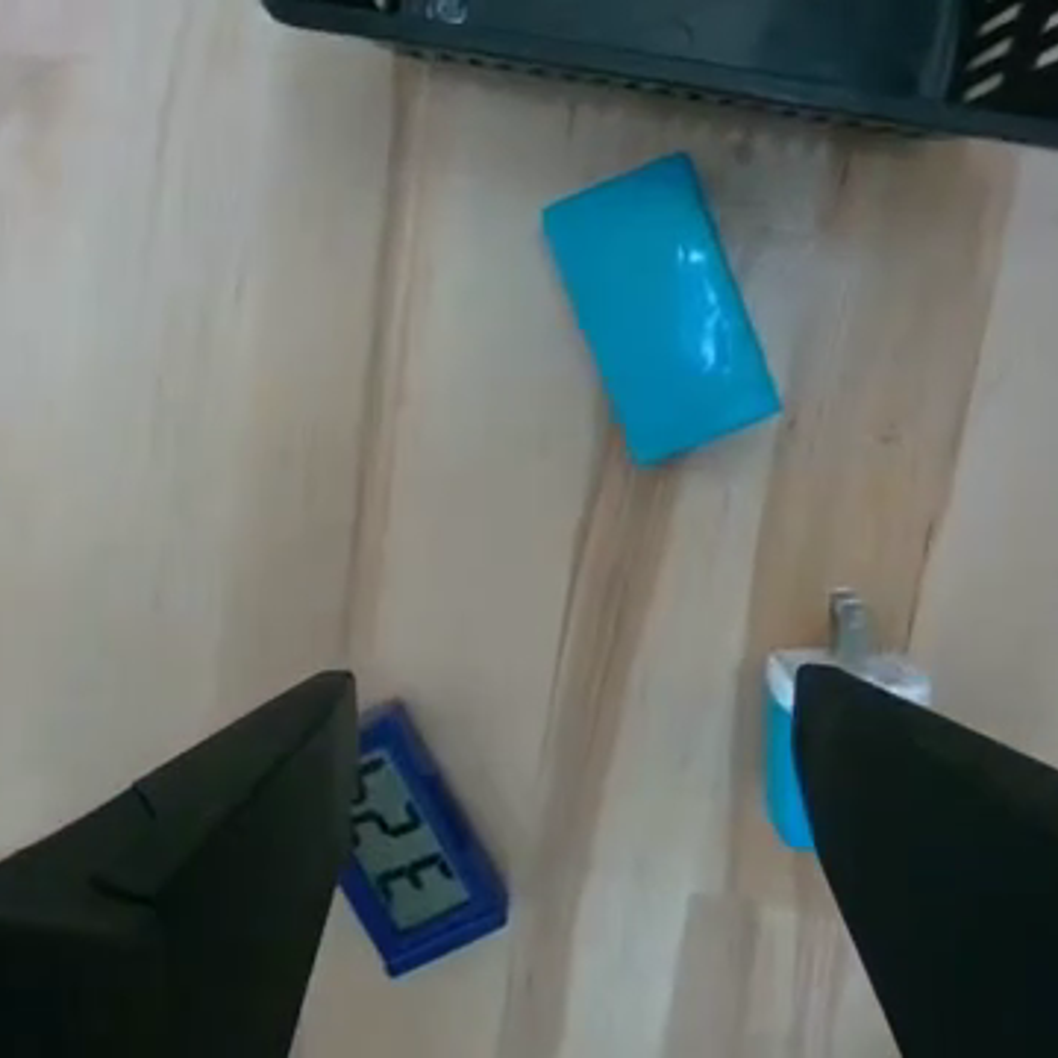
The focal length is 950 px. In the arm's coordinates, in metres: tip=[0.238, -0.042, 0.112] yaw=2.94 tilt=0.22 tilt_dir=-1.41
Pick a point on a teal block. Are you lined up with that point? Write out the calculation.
Teal block: pixel (662, 310)
Where the gripper would land: (576, 540)
Offset right in the image ≈ 0.019 m
Offset up in the image ≈ 0.054 m
Image right, in the arm's axes = (cos(yaw), sin(yaw)) = (cos(2.94), sin(2.94)) = (-0.980, 0.200)
Image up, in the arm's axes = (-sin(yaw), cos(yaw)) = (-0.200, -0.980)
Move = offset right × image right + offset up × image up = 0.019 × (-0.980, 0.200) + 0.054 × (-0.200, -0.980) = (-0.029, -0.049) m
Target = tip + move = (0.238, -0.042) + (-0.029, -0.049) = (0.209, -0.091) m
Length of the move = √((-0.029)² + (-0.049)²) = 0.057 m
Lined up (within 0.02 m)? 0.057 ≥ 0.02, so no
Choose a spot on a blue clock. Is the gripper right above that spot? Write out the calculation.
Blue clock: pixel (421, 847)
Where the gripper would land: (576, 540)
Offset right in the image ≈ -0.038 m
Offset up in the image ≈ -0.076 m
Image right, in the arm's axes = (cos(yaw), sin(yaw)) = (cos(2.94), sin(2.94)) = (-0.980, 0.200)
Image up, in the arm's axes = (-sin(yaw), cos(yaw)) = (-0.200, -0.980)
Move = offset right × image right + offset up × image up = -0.038 × (-0.980, 0.200) + (-0.076) × (-0.200, -0.980) = (0.052, 0.067) m
Target = tip + move = (0.238, -0.042) + (0.052, 0.067) = (0.290, 0.025) m
Length of the move = √(0.052² + 0.067²) = 0.085 m
Lined up (within 0.02 m)? 0.085 ≥ 0.02, so no
